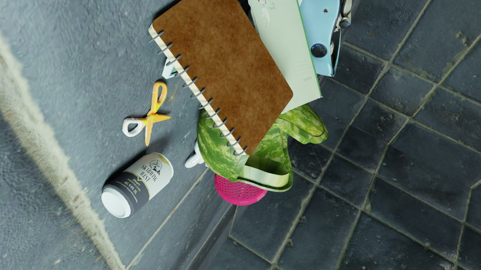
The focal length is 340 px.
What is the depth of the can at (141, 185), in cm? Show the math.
Edge pixels: (106, 208), (169, 161)
Actual size ~ 13.2 cm
Apparent size = sqrt((169 - 106)**2 + (208 - 161)**2) = 79 px
Distance from the camera = focal length * actual size / apparent size = 340 * 13.2 / 79 = 56.8 cm
